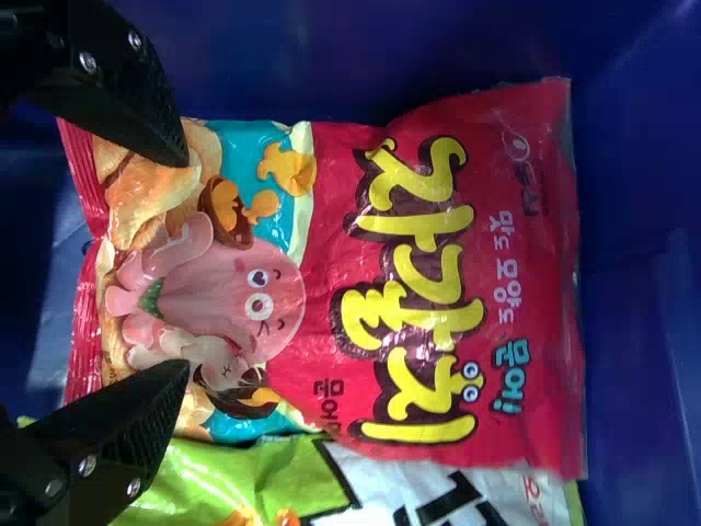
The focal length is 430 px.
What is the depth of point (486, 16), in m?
0.165
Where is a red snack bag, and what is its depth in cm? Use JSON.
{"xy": [329, 274], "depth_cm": 17.1}
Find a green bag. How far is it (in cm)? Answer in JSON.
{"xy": [208, 481], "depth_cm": 16.8}
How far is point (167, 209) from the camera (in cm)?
17.7
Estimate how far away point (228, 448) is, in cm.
17.8
